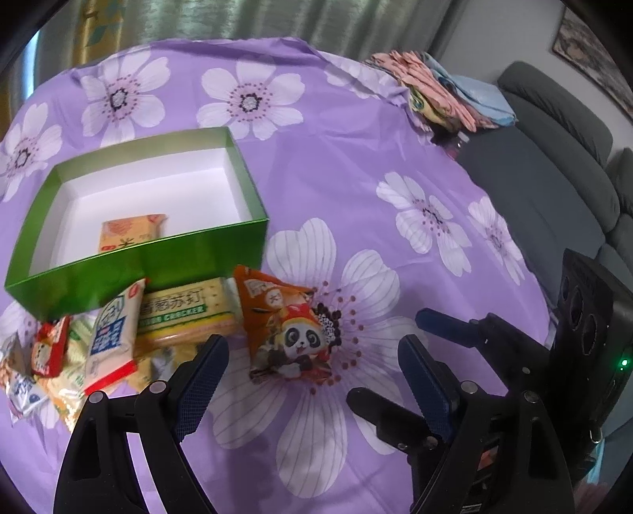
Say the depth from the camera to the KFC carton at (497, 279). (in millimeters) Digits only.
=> not in view
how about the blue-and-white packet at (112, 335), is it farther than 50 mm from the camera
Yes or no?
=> yes
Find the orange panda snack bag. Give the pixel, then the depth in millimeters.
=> (285, 327), 147 mm
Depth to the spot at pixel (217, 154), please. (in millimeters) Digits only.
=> 282
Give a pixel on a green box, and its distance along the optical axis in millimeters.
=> (139, 260), 140 mm
